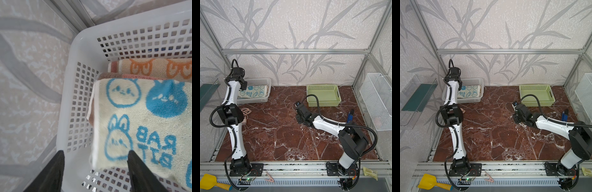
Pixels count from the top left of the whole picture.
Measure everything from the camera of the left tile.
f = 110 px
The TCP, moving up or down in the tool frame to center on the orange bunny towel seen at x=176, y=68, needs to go 5 centimetres up.
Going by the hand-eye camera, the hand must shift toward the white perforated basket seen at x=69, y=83 up.
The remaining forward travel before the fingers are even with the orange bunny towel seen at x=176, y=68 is 11 centimetres.
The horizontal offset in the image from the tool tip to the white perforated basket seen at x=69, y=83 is 5 centimetres to the left.
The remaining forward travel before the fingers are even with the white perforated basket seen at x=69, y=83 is 13 centimetres.
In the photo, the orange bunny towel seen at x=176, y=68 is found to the right of the gripper.
